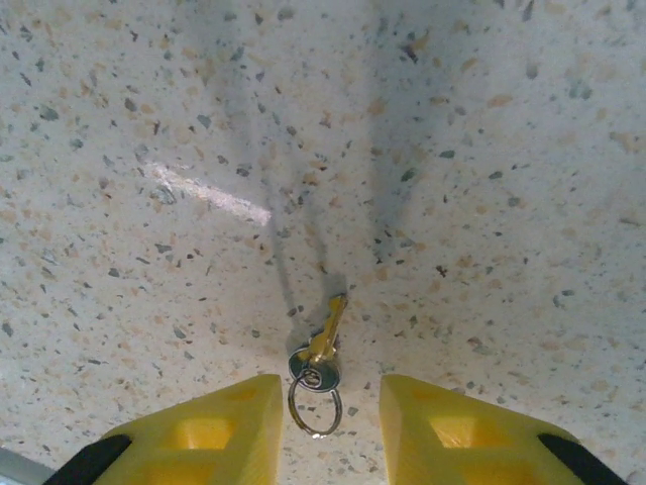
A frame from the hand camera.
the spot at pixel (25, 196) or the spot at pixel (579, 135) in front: The spot at pixel (579, 135)
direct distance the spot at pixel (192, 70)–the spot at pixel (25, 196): 56 millimeters
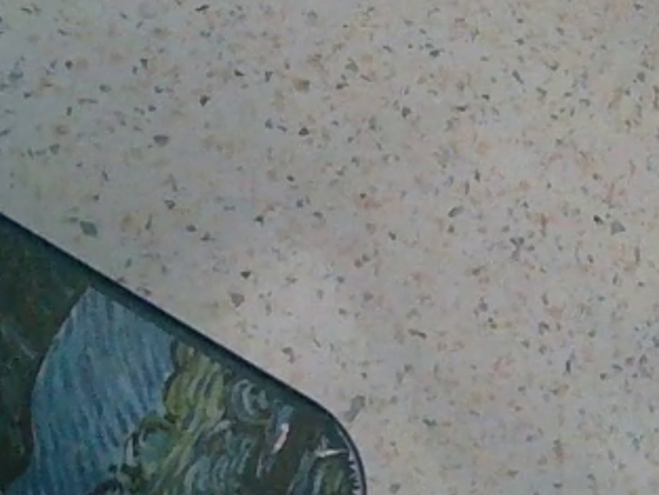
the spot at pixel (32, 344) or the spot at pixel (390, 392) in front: The spot at pixel (32, 344)
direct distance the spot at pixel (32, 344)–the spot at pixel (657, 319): 189 millimeters
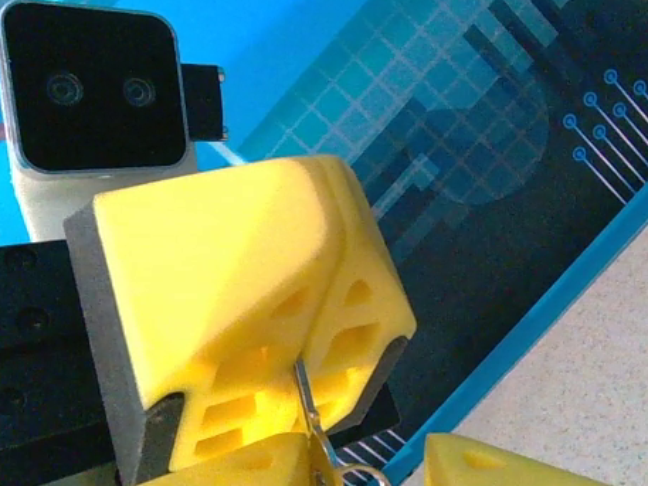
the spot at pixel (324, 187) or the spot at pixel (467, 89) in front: The spot at pixel (324, 187)
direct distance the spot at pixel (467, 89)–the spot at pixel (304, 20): 206 millimeters
